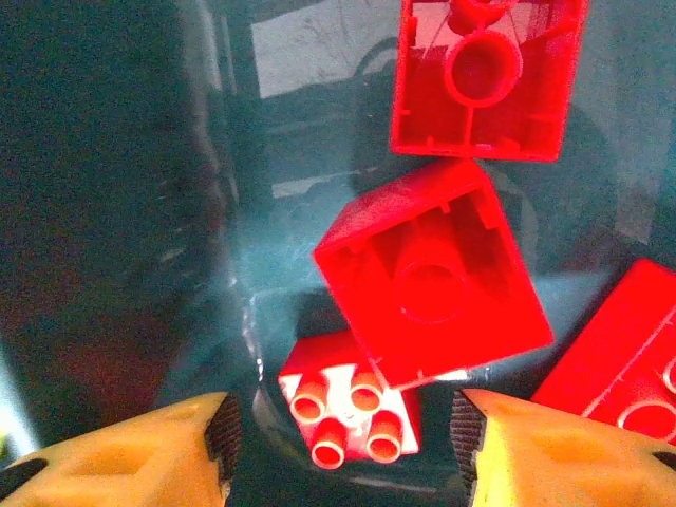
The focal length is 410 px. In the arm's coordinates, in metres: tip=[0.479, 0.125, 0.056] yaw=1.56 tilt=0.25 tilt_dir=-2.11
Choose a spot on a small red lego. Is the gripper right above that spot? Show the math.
Small red lego: pixel (349, 417)
Where the gripper would land: (356, 375)
Gap right in the image ≈ -0.002 m
Gap up in the image ≈ -0.015 m
Image right, in the arm's axes = (cos(yaw), sin(yaw)) = (cos(1.56), sin(1.56)) = (0.011, 1.000)
Image up, in the arm's axes = (-sin(yaw), cos(yaw)) = (-1.000, 0.011)
Move = gap right * image right + gap up * image up = -0.002 * (0.011, 1.000) + (-0.015) * (-1.000, 0.011) = (0.015, -0.002) m
Target = tip + move = (0.479, 0.125) + (0.015, -0.002) = (0.494, 0.123) m
Length of the move = sqrt(0.015^2 + (-0.002)^2) = 0.015 m
Lined up (within 0.02 m)? 0.015 < 0.02, so yes
